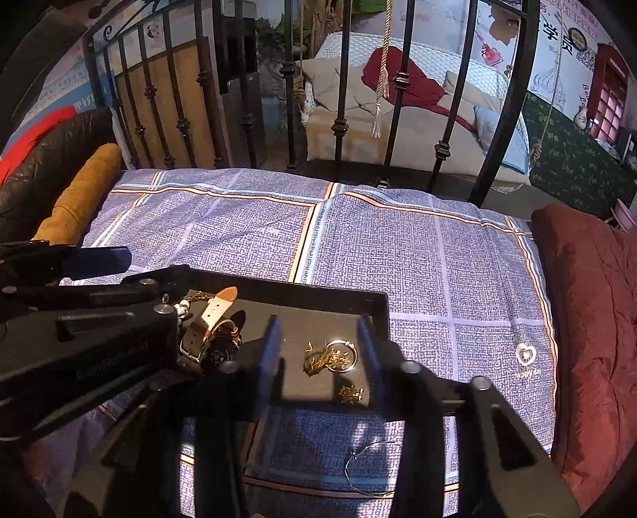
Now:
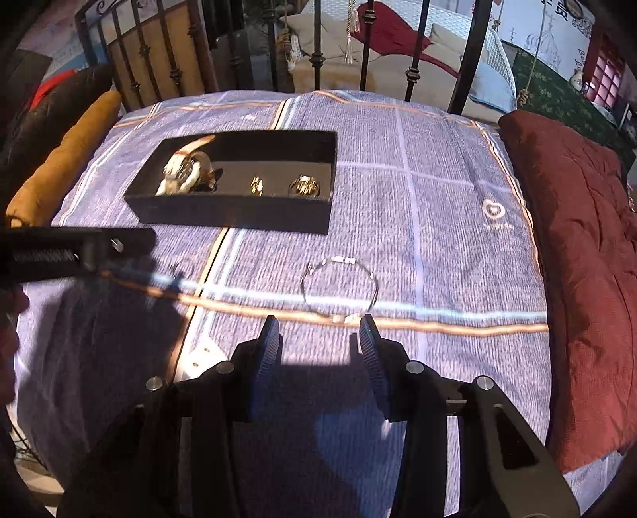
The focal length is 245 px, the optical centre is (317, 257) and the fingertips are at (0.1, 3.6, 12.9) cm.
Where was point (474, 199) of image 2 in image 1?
[509, 343]
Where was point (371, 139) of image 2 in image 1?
[413, 272]
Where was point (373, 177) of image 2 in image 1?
[417, 334]
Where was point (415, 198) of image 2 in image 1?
[457, 359]
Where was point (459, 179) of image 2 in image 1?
[497, 318]
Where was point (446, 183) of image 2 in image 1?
[486, 328]
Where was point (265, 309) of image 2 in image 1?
[312, 488]
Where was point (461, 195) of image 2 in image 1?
[498, 340]
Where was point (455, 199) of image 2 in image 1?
[492, 347]
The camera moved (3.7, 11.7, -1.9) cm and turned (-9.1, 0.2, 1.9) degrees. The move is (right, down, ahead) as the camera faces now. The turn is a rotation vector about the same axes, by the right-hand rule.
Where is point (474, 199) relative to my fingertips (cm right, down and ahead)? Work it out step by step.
Match in image 1: (509, 343)
Lens distortion: too large to triangulate
Depth by eye: about 22.1 cm
Right of the camera: about 17.0 cm
Down from the camera: about -6.2 cm
Offset = (right, down, depth) - fingertips = (17.0, -6.2, 22.1) - (0.1, 3.6, 12.9) = (16.9, -9.8, 9.2) cm
Between the fingers? no
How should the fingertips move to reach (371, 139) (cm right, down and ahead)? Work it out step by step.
Match in image 1: (413, 272)
Lens distortion: too large to triangulate
Depth by eye: about 27.0 cm
Right of the camera: about 6.6 cm
Down from the camera: about -14.4 cm
Offset = (right, down, depth) - fingertips = (6.6, -14.4, 27.0) - (0.1, 3.6, 12.9) = (6.5, -18.0, 14.1) cm
Between the fingers? no
